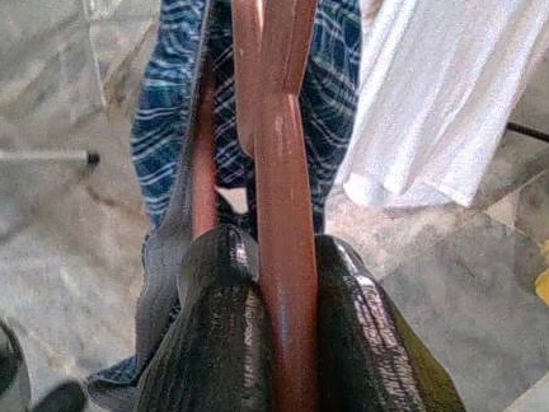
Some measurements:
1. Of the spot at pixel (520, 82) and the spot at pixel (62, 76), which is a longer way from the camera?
Probably the spot at pixel (62, 76).
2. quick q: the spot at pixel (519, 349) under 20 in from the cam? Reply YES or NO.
NO
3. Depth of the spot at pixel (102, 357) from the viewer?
That's 32.5 in.
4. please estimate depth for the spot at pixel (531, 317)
It's 37.0 in away.
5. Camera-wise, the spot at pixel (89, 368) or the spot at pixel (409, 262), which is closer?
The spot at pixel (89, 368), by the look of it.
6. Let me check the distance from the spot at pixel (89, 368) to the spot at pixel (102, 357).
Around 1.0 in, point to point.
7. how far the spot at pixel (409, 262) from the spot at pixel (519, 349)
I get 9.3 in.
